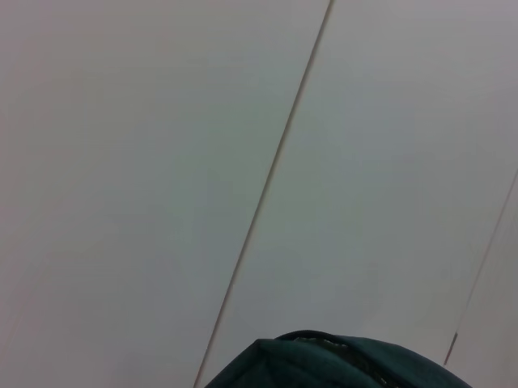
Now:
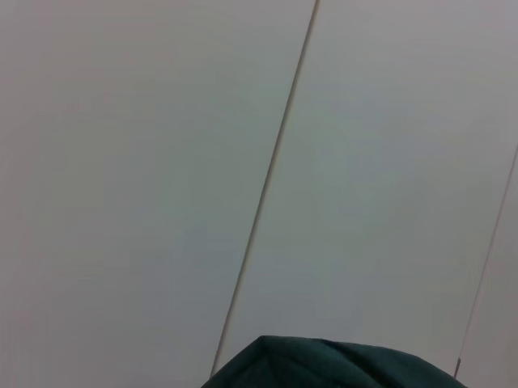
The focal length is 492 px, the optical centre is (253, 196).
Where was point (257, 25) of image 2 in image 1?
out of view
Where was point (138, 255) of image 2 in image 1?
[154, 199]
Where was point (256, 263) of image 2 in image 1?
[267, 218]
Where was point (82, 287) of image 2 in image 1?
[98, 226]
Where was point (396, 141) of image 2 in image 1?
[415, 109]
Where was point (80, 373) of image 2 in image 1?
[91, 310]
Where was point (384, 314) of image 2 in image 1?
[387, 280]
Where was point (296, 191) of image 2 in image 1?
[312, 150]
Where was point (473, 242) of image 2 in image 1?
[481, 217]
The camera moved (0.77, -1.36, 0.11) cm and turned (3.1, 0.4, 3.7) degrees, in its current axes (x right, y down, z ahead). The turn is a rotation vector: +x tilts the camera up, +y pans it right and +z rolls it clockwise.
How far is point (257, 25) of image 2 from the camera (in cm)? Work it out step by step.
In image 1: out of view, so can't triangulate
Depth by eye ≈ 33.6 cm
